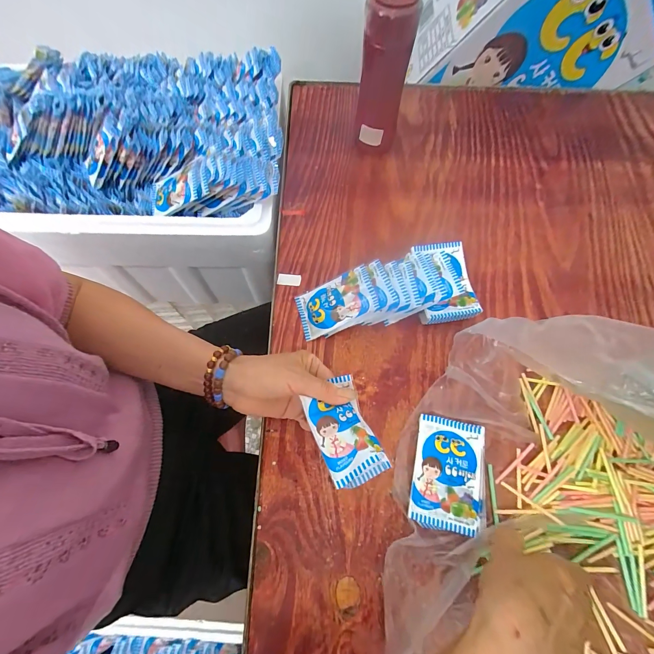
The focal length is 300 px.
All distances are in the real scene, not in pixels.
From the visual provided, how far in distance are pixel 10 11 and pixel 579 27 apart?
3.789ft

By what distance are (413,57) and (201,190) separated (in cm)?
56.9

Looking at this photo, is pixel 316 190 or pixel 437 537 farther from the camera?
pixel 316 190

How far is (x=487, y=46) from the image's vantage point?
1.757 feet

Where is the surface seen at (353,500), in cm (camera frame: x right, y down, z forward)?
(2.8, 18.5, 32.0)

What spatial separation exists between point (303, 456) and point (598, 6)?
0.806 meters

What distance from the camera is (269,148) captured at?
0.450 m

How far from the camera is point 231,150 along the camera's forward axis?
1.424ft

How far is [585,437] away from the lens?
34.1cm

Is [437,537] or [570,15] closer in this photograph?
[437,537]

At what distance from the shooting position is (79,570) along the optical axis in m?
0.205

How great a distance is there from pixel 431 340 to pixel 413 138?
368 millimetres

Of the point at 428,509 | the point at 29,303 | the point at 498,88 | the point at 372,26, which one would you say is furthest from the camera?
the point at 498,88

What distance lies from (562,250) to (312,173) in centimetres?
40.0

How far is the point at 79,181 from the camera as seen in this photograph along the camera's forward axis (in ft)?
1.635

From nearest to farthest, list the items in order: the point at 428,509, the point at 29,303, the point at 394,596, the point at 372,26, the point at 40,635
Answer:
the point at 40,635 → the point at 29,303 → the point at 394,596 → the point at 428,509 → the point at 372,26

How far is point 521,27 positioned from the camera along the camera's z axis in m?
0.509

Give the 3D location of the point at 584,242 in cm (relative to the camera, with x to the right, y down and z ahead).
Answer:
(38.5, -12.7, 45.0)

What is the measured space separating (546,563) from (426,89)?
0.738m

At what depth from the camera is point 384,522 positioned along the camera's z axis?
1.028 ft

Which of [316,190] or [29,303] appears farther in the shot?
[316,190]

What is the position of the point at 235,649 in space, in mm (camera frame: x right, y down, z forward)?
(-172, 605, 564)

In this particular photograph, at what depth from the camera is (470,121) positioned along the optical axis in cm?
54.6
